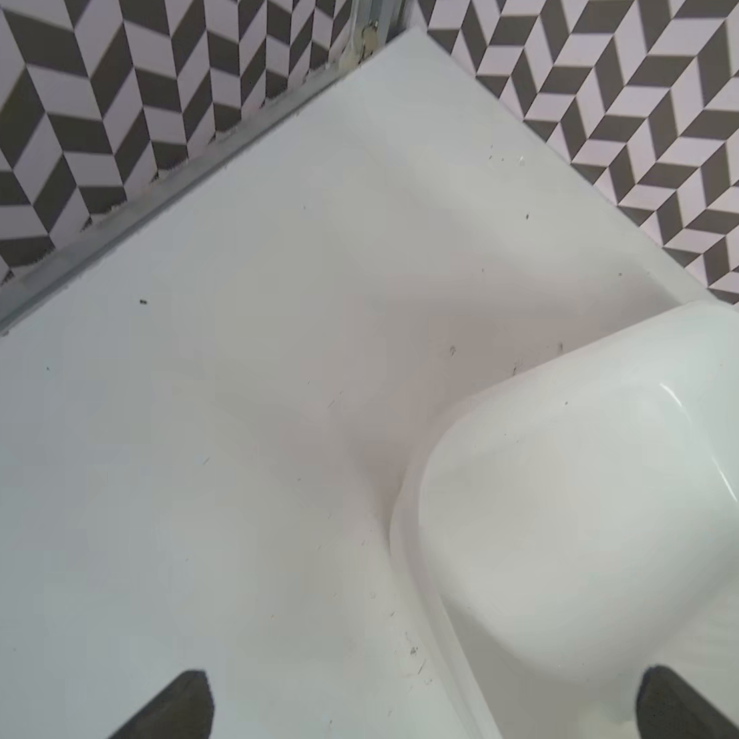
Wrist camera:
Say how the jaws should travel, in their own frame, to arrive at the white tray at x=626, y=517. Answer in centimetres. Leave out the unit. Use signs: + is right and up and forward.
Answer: (13.3, -7.8, 15.1)
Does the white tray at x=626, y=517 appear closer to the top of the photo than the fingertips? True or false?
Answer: true
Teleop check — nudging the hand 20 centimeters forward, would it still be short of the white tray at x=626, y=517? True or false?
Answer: false
